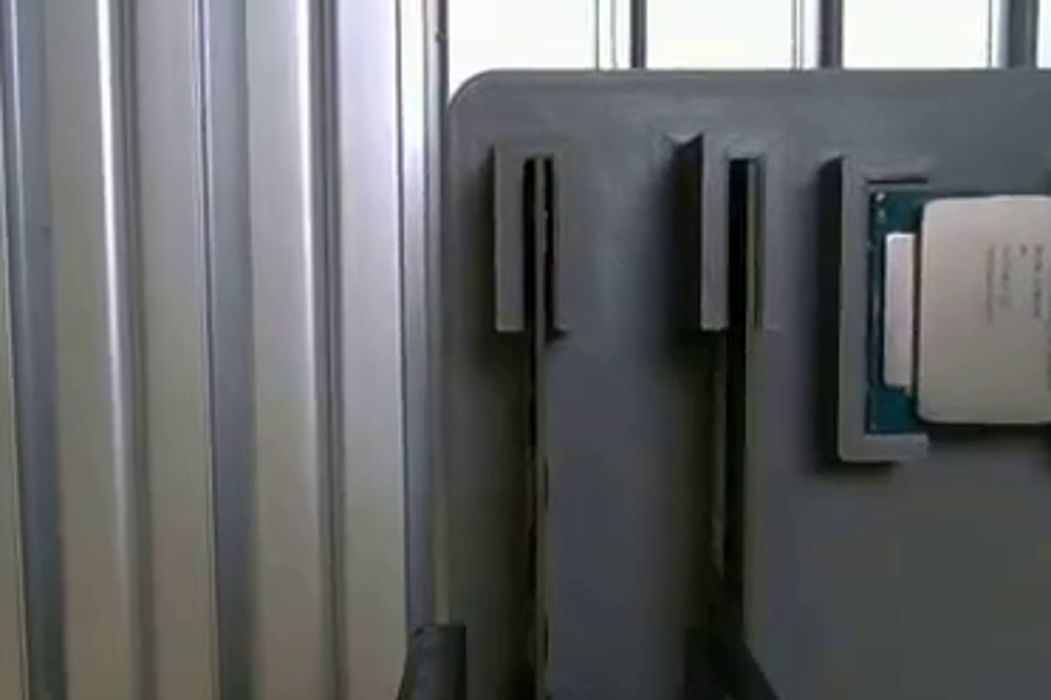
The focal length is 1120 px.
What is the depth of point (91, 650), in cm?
23.1
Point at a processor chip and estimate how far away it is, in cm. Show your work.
Position in the image: (1018, 272)
Opposite edges: (1024, 196), (1024, 421)
Size in the image = 421 - 196 = 225 px
True size ~ 4.2 cm
Distance from the camera = focal length * true size / size in the image = 1120 * 4.2 / 225 = 20.9 cm
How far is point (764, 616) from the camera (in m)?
0.224
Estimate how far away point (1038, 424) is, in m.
0.220
